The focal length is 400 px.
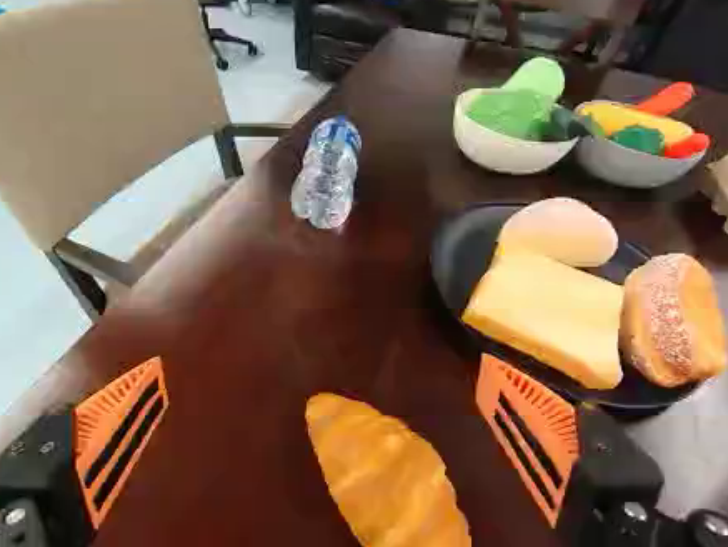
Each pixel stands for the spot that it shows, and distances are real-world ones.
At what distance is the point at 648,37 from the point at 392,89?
287.9 cm

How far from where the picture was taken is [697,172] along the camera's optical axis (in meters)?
0.65

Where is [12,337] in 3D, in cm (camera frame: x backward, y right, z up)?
(-103.6, -101.9, -18.7)

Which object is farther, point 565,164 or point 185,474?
point 565,164

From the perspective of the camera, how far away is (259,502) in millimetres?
237

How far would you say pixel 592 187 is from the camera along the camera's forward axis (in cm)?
57.6

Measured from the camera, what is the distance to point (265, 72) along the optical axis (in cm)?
258.0

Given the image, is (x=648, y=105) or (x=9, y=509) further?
(x=648, y=105)

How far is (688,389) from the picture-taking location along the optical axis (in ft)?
1.11

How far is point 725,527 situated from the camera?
109 mm

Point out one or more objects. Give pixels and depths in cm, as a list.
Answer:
- beige armchair [89, 87]: 52.6 cm
- gray bowl [635, 169]: 54.1 cm
- bottle [327, 172]: 42.3 cm
- white bowl [502, 150]: 52.5 cm
- black plate [453, 260]: 41.2 cm
- table [272, 306]: 34.2 cm

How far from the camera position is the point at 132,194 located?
60.45 inches

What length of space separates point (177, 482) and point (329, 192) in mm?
287

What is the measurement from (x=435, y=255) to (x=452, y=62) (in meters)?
0.65

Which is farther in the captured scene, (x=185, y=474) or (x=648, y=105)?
(x=648, y=105)

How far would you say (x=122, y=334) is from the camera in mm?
295

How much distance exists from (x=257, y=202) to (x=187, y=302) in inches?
6.09

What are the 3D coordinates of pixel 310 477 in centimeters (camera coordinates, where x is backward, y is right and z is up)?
(-25.3, -3.5, -13.1)
